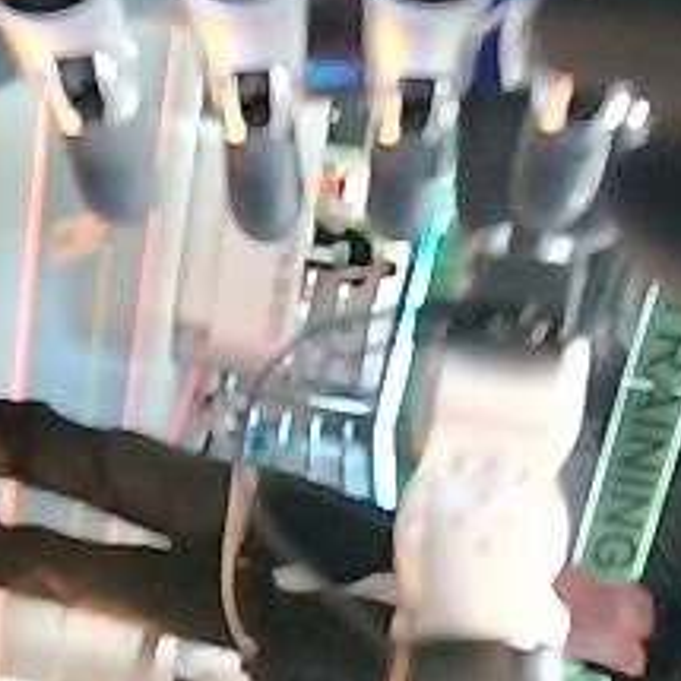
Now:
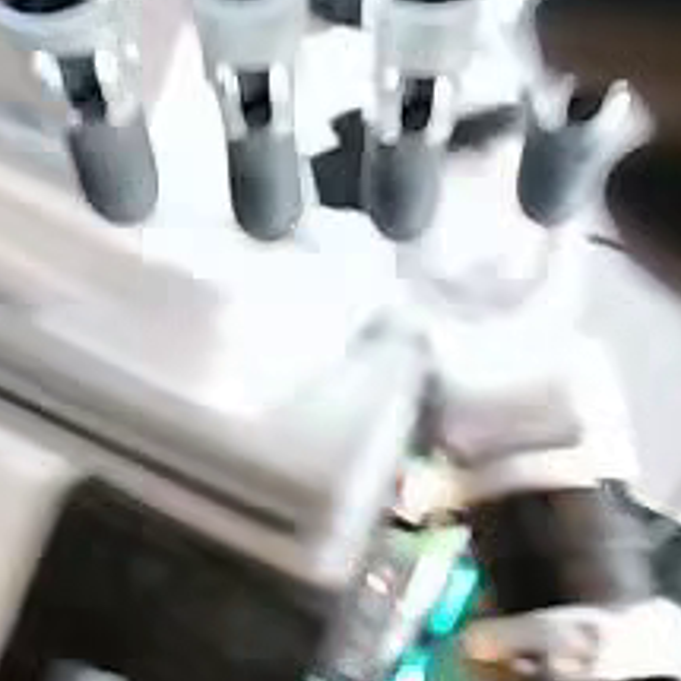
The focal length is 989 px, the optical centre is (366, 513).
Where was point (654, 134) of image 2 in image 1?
on the gripper
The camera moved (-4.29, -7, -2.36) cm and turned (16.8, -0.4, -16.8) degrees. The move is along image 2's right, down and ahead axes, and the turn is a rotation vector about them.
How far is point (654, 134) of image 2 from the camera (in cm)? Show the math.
Same point in image 1: it moves with the camera, so can't triangulate
Depth ≈ 7.1 cm
